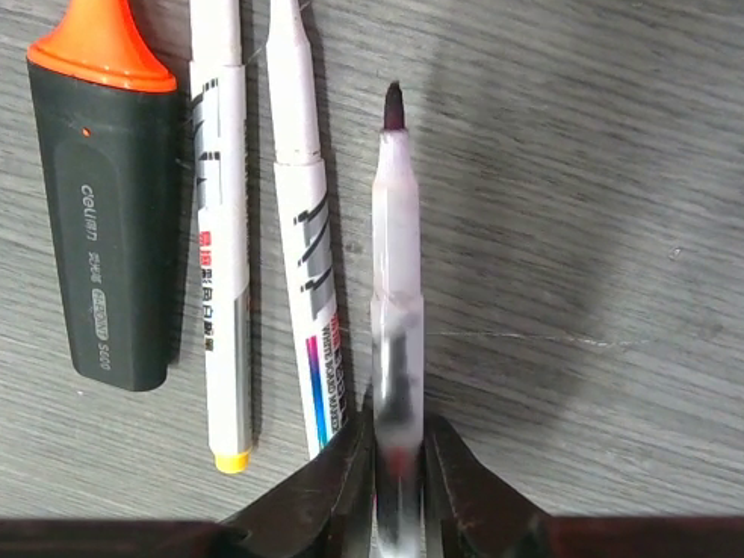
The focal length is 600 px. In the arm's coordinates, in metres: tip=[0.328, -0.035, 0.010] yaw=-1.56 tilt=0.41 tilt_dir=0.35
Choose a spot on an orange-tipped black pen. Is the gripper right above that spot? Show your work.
Orange-tipped black pen: pixel (103, 93)
Going straight down, the gripper lands at: (397, 427)
Offset right in the picture ≈ -0.050 m
Offset up in the picture ≈ 0.079 m
Picture right, in the arm's axes = (cos(yaw), sin(yaw)) = (cos(-1.56), sin(-1.56)) = (0.011, -1.000)
Picture up, in the arm's axes = (-sin(yaw), cos(yaw)) = (1.000, 0.011)
Move = offset right × picture right + offset up × picture up = -0.050 × (0.011, -1.000) + 0.079 × (1.000, 0.011) = (0.078, 0.051) m
Target = tip + move = (0.328, -0.035) + (0.078, 0.051) = (0.406, 0.016) m
Distance to move = √(0.078² + 0.051²) = 0.093 m
Lined up (within 0.02 m)? 0.093 ≥ 0.02, so no
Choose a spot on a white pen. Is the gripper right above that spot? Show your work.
White pen: pixel (298, 168)
Going straight down, the gripper lands at: (397, 427)
Offset right in the picture ≈ -0.017 m
Offset up in the picture ≈ 0.064 m
Picture right, in the arm's axes = (cos(yaw), sin(yaw)) = (cos(-1.56), sin(-1.56)) = (0.011, -1.000)
Picture up, in the arm's axes = (-sin(yaw), cos(yaw)) = (1.000, 0.011)
Move = offset right × picture right + offset up × picture up = -0.017 × (0.011, -1.000) + 0.064 × (1.000, 0.011) = (0.064, 0.018) m
Target = tip + move = (0.328, -0.035) + (0.064, 0.018) = (0.392, -0.017) m
Distance to move = √(0.064² + 0.018²) = 0.066 m
Lined up (within 0.02 m)? 0.066 ≥ 0.02, so no
